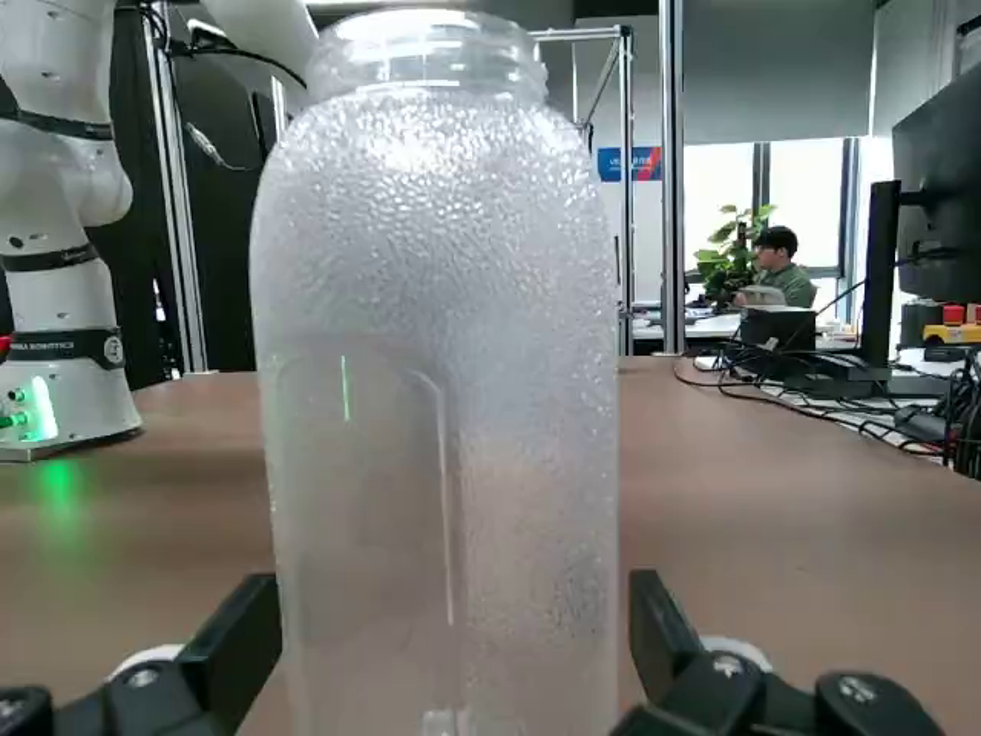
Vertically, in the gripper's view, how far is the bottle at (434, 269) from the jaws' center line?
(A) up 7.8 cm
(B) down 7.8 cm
A
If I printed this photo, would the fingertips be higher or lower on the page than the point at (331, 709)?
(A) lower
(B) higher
B
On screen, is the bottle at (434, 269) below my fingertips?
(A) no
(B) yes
A
